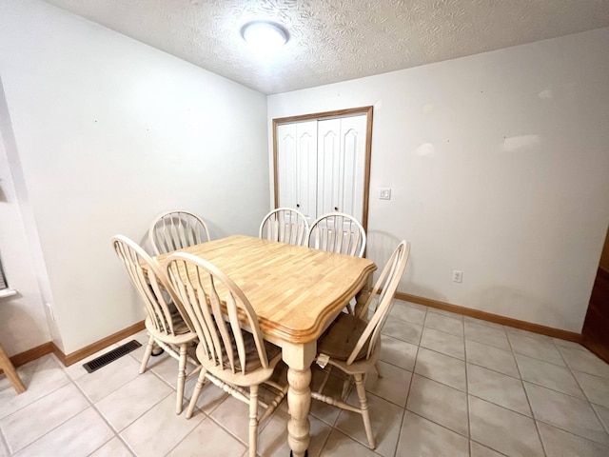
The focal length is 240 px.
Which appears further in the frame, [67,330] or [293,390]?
[67,330]

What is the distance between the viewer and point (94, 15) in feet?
4.91

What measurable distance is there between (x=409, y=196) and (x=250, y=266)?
5.46 ft

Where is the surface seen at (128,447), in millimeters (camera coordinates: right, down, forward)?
(-825, 1026, 1142)

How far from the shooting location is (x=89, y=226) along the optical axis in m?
1.66

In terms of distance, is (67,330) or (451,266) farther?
(451,266)

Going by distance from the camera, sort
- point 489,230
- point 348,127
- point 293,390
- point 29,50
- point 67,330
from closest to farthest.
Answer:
point 293,390, point 29,50, point 67,330, point 489,230, point 348,127

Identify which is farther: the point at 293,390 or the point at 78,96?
the point at 78,96

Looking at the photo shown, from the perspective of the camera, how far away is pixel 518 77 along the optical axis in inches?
71.1

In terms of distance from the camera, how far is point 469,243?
2145 mm

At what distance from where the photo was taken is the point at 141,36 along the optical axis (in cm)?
173

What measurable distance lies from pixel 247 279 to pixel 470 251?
197 cm

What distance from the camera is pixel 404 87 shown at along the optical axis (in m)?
2.20

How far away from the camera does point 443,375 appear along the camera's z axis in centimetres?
156

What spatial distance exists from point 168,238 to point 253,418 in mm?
1549

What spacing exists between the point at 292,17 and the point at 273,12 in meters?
0.12

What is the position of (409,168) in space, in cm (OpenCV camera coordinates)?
(99, -56, 229)

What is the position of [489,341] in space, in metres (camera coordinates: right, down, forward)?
(1.44, 0.88, 1.89)

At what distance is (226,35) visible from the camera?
5.51ft

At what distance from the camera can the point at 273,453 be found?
1116 mm

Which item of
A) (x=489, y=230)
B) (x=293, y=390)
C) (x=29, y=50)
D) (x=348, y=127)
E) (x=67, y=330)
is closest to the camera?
(x=293, y=390)

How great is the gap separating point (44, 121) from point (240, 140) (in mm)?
1548

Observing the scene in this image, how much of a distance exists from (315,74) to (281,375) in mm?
2493
